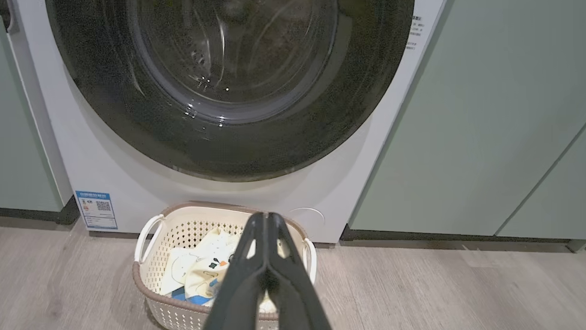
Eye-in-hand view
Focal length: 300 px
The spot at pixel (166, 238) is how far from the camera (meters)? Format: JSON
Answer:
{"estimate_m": 0.563}
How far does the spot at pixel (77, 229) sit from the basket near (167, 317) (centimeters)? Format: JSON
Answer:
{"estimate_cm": 38.2}
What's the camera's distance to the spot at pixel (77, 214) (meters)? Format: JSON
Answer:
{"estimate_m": 0.667}
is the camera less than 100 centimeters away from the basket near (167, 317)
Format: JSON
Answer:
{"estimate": true}
